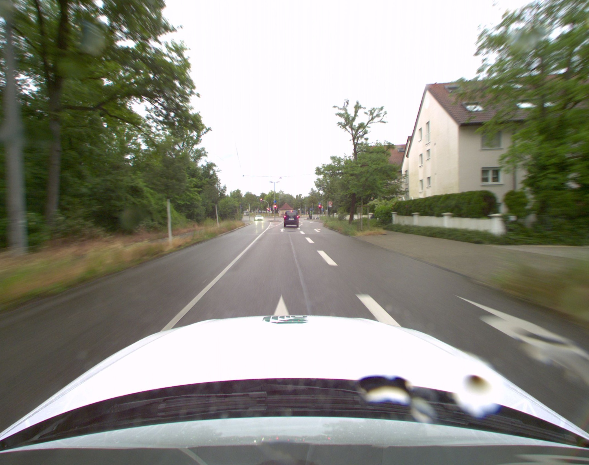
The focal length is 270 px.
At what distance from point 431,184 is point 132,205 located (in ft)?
86.0

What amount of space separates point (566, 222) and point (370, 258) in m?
9.98

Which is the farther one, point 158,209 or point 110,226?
point 158,209

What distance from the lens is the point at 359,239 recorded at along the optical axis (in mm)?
16231

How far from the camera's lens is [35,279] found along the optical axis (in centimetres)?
581

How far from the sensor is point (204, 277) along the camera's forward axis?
21.2 feet

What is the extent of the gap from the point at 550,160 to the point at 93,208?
80.4 feet

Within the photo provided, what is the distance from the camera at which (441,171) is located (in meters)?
24.4

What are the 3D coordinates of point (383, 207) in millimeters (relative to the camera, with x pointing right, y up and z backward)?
(8206, 2318, -25670)

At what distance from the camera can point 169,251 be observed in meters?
11.6

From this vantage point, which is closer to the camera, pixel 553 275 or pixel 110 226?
pixel 553 275

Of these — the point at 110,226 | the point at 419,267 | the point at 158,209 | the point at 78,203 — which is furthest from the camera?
the point at 158,209

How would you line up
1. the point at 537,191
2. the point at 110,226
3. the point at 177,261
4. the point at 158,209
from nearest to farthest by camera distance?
the point at 177,261
the point at 537,191
the point at 110,226
the point at 158,209

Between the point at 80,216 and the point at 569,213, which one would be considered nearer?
the point at 569,213

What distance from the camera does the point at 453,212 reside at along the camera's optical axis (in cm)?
1650

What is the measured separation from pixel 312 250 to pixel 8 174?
45.6 feet

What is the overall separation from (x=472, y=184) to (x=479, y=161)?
70.2 inches

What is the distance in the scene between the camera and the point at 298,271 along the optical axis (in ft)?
22.9

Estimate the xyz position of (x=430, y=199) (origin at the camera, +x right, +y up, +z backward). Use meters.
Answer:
(9.05, 2.22, -18.72)

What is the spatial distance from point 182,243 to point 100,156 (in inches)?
425

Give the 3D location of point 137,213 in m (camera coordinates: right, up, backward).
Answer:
(-12.40, 1.50, -20.91)

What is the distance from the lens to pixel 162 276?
689 centimetres

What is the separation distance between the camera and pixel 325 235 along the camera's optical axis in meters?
18.3
